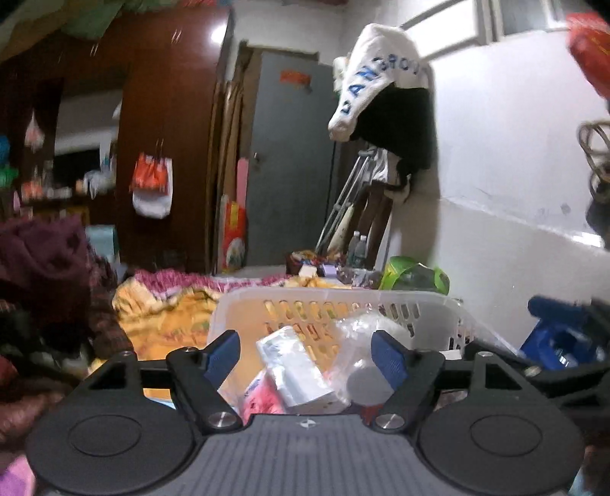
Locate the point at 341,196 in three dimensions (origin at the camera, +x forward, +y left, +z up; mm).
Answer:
(1864, -243, 507)

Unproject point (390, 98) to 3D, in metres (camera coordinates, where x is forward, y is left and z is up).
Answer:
(0.984, -0.355, 0.719)

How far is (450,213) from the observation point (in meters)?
1.026

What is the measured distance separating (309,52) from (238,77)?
73.8 centimetres

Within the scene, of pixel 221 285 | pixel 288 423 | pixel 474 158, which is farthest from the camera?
pixel 221 285

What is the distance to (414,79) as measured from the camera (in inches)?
40.41

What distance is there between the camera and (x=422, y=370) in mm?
87

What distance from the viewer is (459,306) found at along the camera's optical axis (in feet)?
1.037

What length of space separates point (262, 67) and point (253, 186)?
44.34 inches

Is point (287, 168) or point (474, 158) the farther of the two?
point (287, 168)

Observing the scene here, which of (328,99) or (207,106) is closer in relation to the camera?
(207,106)

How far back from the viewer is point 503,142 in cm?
71.0

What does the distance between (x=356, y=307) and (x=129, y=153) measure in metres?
2.271

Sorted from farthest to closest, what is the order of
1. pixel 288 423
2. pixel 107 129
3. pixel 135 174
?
pixel 107 129
pixel 135 174
pixel 288 423

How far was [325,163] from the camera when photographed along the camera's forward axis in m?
2.497

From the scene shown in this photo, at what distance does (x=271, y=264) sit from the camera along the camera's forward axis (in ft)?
8.739

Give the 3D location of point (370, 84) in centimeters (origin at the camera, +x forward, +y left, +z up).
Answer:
(87.4, -24.5, 69.5)

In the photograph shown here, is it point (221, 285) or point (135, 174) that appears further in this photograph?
point (135, 174)

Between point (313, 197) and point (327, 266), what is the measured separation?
1.220 meters

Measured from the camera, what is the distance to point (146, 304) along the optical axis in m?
0.908

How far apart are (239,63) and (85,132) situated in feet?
5.519

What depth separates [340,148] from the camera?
8.265 feet

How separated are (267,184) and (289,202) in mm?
261
